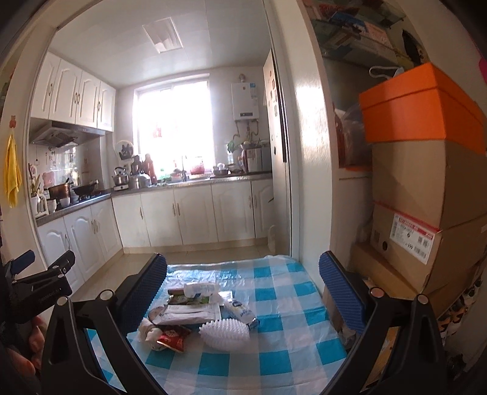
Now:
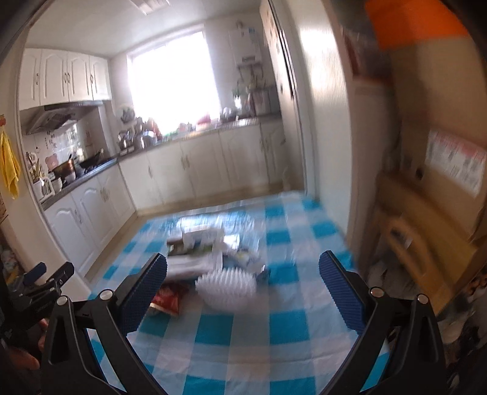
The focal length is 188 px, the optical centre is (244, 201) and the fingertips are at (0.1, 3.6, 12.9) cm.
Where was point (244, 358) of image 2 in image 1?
[241, 385]
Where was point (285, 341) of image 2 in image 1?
[273, 373]
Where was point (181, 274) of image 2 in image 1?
[185, 320]
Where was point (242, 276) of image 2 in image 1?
[239, 324]
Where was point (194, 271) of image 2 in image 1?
[196, 318]
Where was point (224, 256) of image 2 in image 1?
[220, 307]
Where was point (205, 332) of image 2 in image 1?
[206, 366]
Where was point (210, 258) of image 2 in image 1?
[209, 309]
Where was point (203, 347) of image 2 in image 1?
[205, 378]
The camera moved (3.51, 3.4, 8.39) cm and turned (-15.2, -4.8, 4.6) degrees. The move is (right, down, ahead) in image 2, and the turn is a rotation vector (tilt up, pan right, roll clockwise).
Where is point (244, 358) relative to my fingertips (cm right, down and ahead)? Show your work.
Match in image 1: (241, 385)
Lens distortion: too large to triangulate
Depth by eye: about 18.5 cm
Right of the camera: about 0.0 cm
Down from the camera: about 20.9 cm
From the fingertips = (right, down, depth) - fingertips = (0.0, 20.9, 18.5) - (0.1, 3.6, 12.9) = (-0.1, 17.3, 5.6) cm
Between the fingers? no
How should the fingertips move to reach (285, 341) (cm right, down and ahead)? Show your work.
Match in image 1: (273, 373)
Lens distortion: too large to triangulate
Depth by eye: about 19.9 cm
Right of the camera: about 5.6 cm
Down from the camera: about 19.2 cm
From the fingertips = (right, down, depth) - fingertips = (5.6, 19.2, 19.9) - (0.1, 3.6, 12.9) = (5.5, 15.6, 7.0) cm
Between the fingers? no
